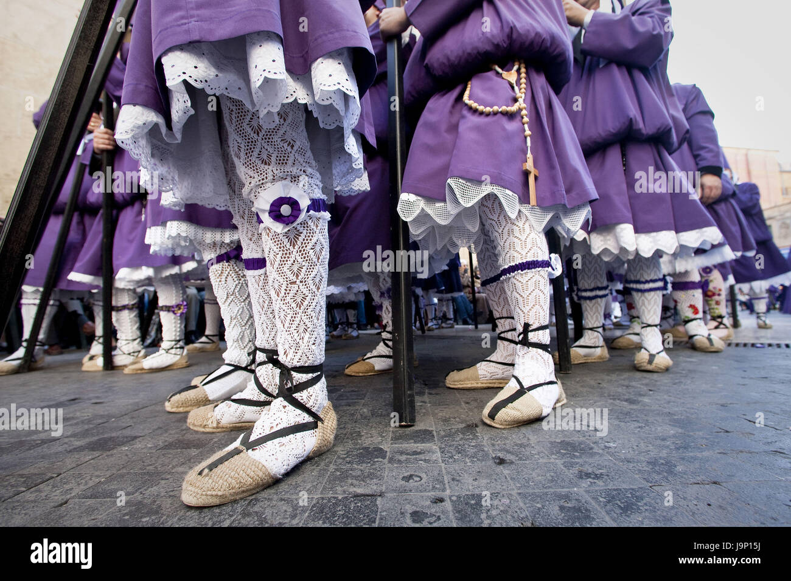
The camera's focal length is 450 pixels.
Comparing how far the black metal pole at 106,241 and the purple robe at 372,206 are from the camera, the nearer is the purple robe.
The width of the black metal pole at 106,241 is 0.04m.
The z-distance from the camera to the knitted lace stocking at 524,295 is 1.01m.
